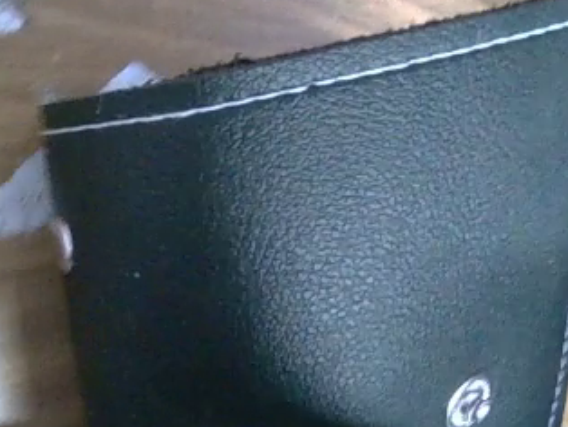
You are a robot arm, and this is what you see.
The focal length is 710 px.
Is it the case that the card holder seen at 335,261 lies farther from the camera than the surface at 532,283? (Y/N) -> N.
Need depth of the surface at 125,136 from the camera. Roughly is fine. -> ~0.07 m.
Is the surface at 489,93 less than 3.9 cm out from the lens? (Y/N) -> N.
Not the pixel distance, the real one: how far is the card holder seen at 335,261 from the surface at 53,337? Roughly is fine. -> ~0.04 m.
